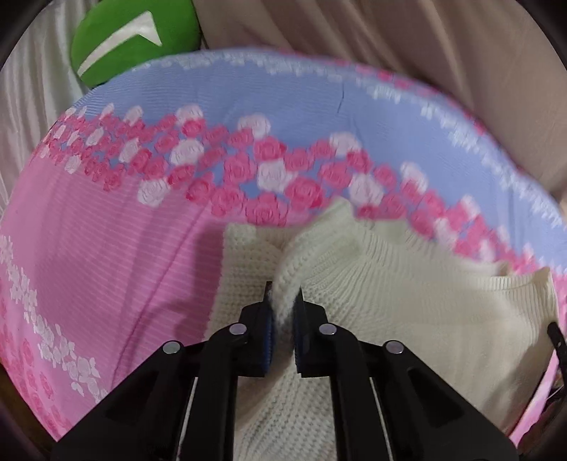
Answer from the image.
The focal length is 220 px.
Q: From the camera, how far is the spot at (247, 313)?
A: 9.2 cm
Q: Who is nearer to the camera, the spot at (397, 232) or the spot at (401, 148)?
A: The spot at (397, 232)
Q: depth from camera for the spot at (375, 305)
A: 14.2 cm
